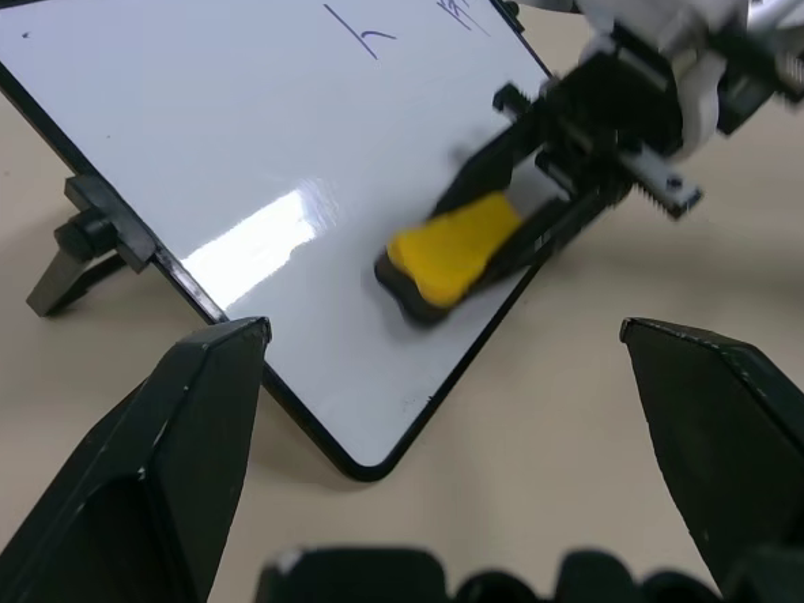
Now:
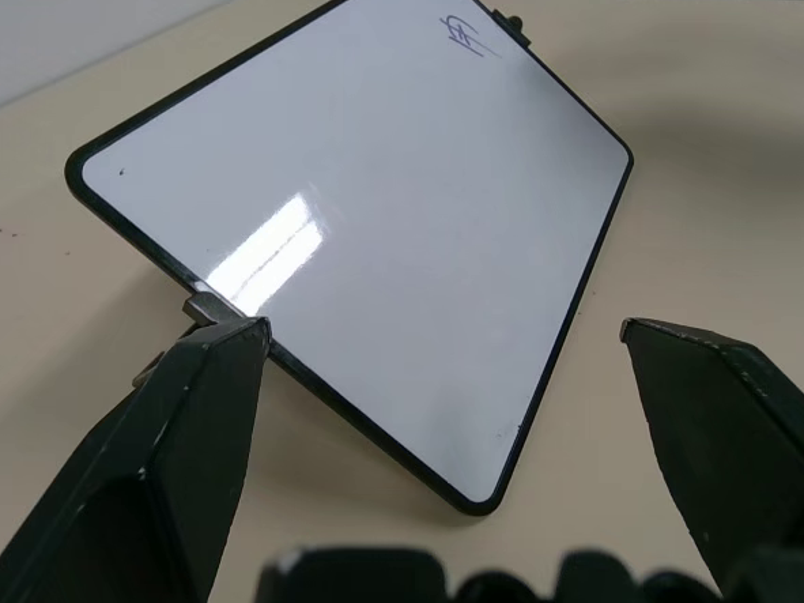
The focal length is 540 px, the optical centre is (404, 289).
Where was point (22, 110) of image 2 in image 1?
hidden
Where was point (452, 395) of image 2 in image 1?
[361, 349]
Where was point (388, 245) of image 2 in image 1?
[321, 182]
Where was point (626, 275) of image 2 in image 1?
[582, 270]
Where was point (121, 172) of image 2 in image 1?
[25, 35]
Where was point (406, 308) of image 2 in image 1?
[327, 249]
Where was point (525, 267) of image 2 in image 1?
hidden
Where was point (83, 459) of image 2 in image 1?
on the gripper
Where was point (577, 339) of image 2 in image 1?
[516, 323]
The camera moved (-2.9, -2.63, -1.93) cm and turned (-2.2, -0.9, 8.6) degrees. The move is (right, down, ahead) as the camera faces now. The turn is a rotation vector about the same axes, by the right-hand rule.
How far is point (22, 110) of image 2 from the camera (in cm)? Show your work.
Same point in image 1: hidden, so can't triangulate
Depth by eye ~ 56.0 cm
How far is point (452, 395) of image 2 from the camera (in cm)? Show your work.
Same point in image 1: (361, 349)
Lens distortion: small
Without the rotation = (361, 349) rotated by (2.2, 0.9, -8.6) degrees = (377, 333)
Disparity in x = 377 - 452 = -75 px
Pixels from centre = 377 - 404 = -27 px
Depth = (focal length * move right - pixels from centre * move ahead) / disparity = (540 * (-2.9) - (-27) * (-1.93)) / (-75) = (-1566 - 52.11) / (-75) = -1618.11 / (-75) = 21.6 cm
